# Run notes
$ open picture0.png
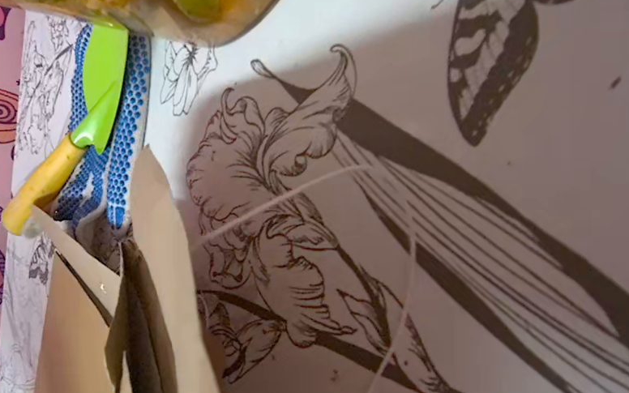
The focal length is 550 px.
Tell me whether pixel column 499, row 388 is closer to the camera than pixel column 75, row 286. Yes.
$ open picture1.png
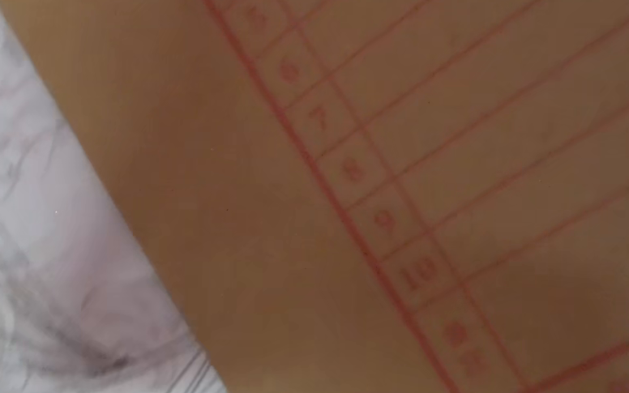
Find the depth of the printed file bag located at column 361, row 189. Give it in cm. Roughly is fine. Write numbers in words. Ten centimetres.
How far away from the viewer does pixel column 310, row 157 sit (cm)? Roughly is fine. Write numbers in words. Ten centimetres.
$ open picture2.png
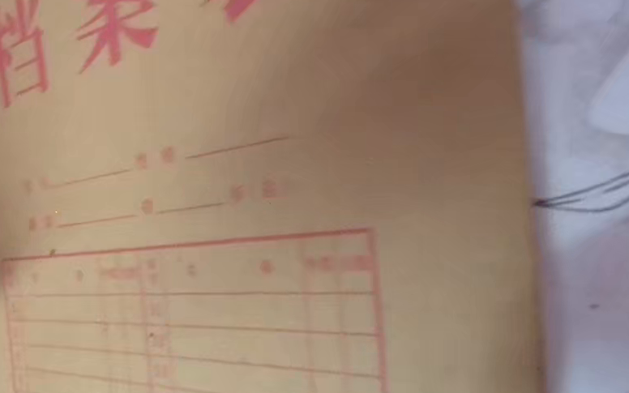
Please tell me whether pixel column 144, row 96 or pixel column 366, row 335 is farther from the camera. Pixel column 144, row 96.
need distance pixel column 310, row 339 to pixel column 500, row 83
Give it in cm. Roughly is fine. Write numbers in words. Eight centimetres.
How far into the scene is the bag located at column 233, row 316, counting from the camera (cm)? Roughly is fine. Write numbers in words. Seventeen centimetres.
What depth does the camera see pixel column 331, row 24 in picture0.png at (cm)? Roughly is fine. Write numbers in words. Twenty centimetres.
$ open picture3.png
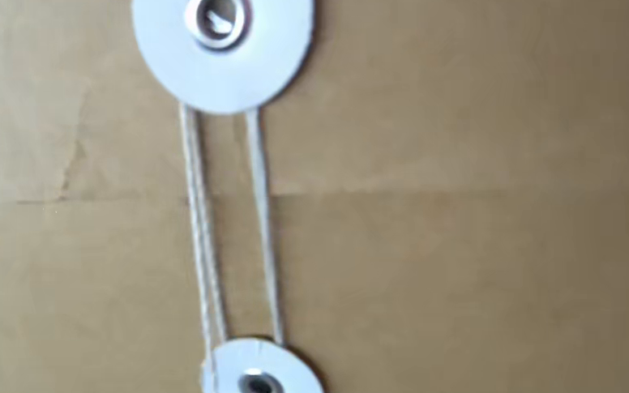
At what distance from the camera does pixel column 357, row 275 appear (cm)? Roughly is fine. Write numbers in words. Nine centimetres.
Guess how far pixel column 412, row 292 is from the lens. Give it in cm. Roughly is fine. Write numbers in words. Nine centimetres.
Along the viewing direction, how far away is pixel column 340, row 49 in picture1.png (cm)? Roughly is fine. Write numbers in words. Ten centimetres.
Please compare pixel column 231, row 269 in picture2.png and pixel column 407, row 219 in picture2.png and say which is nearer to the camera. Pixel column 407, row 219 in picture2.png.
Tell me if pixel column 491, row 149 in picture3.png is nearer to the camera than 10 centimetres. Yes.
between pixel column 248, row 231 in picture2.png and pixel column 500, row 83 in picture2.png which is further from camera Pixel column 248, row 231 in picture2.png.
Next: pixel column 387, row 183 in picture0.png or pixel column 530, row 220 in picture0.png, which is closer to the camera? Pixel column 530, row 220 in picture0.png.
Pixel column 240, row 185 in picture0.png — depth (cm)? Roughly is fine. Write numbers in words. Twenty-three centimetres.
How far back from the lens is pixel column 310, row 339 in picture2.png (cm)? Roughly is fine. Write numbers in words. Fifteen centimetres.
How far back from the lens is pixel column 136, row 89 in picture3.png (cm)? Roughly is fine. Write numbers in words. Eight centimetres.
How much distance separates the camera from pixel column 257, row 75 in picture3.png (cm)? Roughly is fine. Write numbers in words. Eight centimetres.
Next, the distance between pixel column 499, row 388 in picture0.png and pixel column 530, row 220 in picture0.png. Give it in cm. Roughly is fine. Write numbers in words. Four centimetres.
